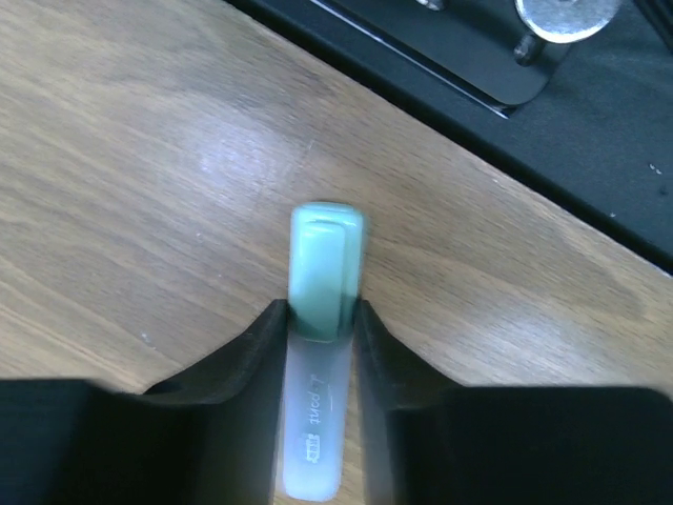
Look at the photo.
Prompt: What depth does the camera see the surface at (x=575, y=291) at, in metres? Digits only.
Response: 0.145

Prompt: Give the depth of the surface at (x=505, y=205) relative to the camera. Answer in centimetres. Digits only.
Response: 13.9

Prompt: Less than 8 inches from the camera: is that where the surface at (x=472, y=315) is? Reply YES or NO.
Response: YES

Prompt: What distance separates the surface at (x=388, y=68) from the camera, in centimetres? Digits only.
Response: 13.2

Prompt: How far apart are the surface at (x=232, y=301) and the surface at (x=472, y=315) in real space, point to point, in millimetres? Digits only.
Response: 90

